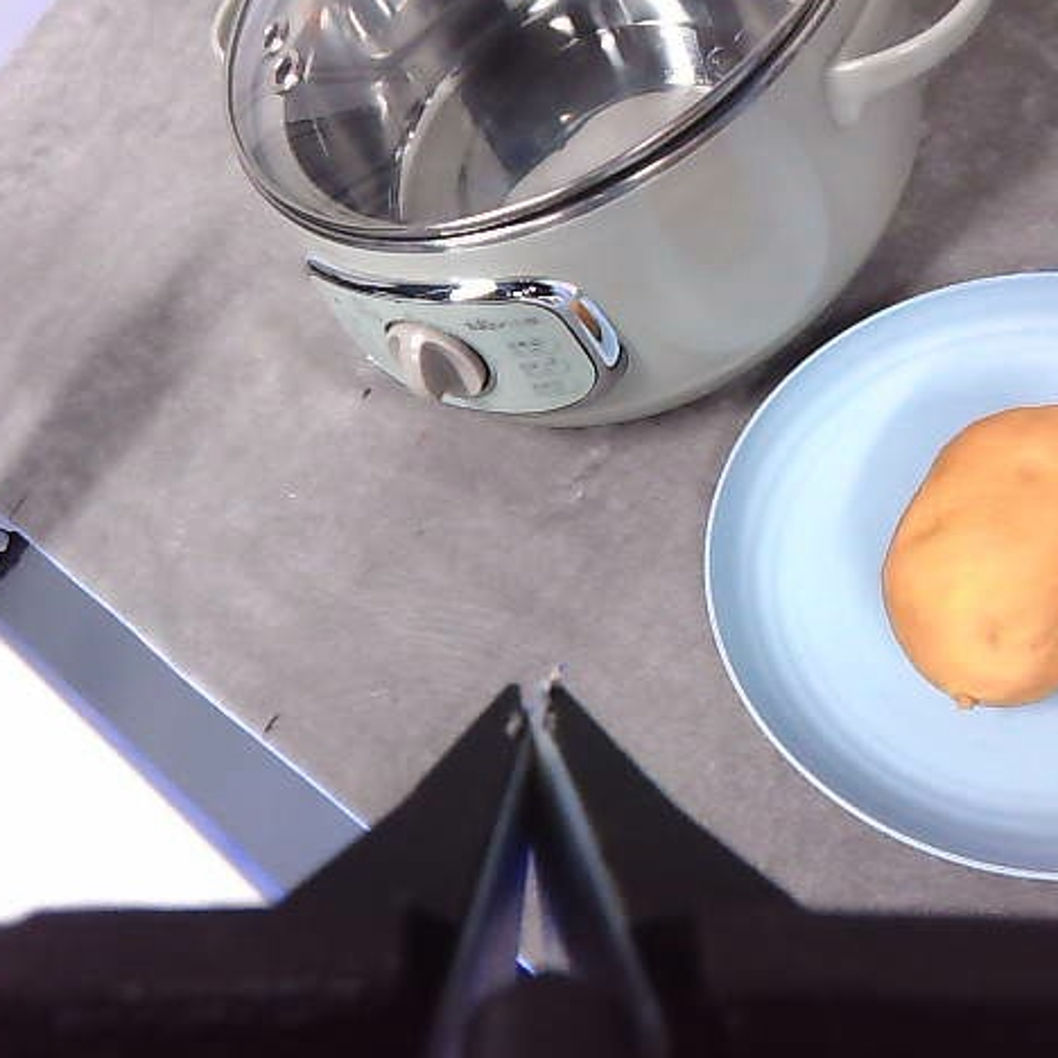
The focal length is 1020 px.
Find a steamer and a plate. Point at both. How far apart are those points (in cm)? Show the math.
Steamer: pixel (699, 224), depth ~ 31.6 cm
Plate: pixel (808, 611), depth ~ 35.8 cm
Gap across the image ~ 13.2 cm
Depth gap = 35.8 - 31.6 = 4.2 cm
Total distance = sqrt(gap across the image**2 + depth gap**2) = sqrt(13.2**2 + 4.2**2) = 13.9 cm
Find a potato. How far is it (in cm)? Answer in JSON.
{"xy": [1007, 552], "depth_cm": 28.7}
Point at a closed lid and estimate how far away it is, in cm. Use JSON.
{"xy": [518, 87], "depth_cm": 46.1}
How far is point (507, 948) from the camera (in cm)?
11.1
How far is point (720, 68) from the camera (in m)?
0.45
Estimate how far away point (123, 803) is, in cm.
42.7
